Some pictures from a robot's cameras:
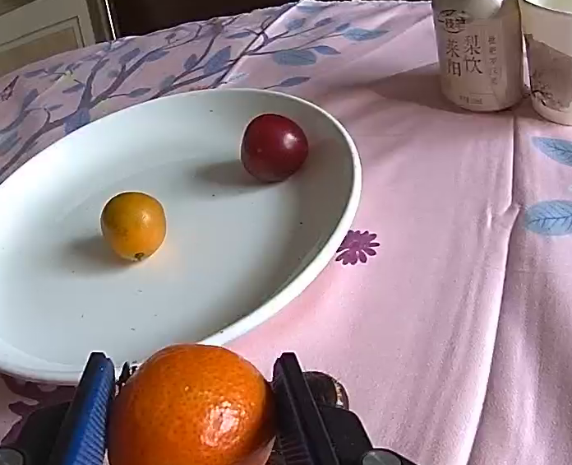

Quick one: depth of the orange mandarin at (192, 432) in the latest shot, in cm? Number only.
9.8
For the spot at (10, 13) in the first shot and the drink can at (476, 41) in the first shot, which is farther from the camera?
spot at (10, 13) in the first shot
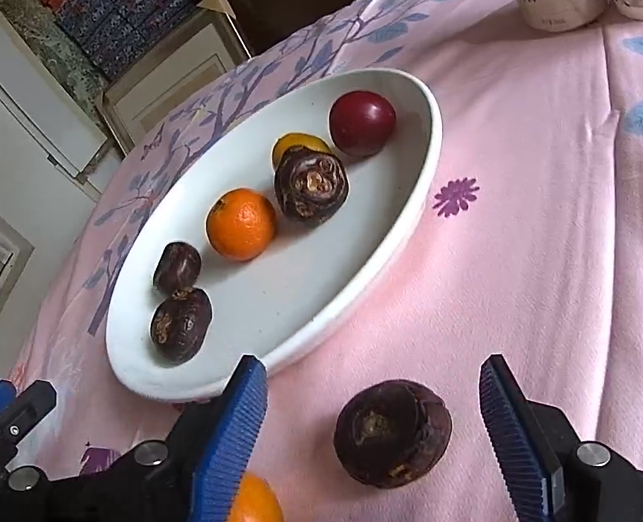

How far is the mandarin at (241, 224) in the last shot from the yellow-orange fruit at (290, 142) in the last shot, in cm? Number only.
5.9
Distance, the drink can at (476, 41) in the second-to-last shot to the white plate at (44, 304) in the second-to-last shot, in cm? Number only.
31.7
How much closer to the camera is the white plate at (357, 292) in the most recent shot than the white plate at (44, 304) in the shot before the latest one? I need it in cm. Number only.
8.8
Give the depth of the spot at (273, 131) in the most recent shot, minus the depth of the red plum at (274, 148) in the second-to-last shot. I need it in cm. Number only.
7.1
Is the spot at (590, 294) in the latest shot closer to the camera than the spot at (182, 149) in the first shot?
Yes.
